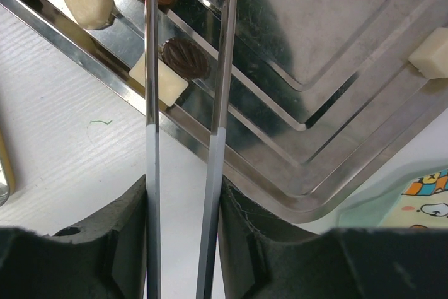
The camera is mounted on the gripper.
To reach the chocolate at 183,55, the cream-white cube at 431,58 would have to move horizontally in the image, toward the left.
Since the cream-white cube at 431,58 won't move, the silver tray at 333,99 must go to the right in the image to meet it.
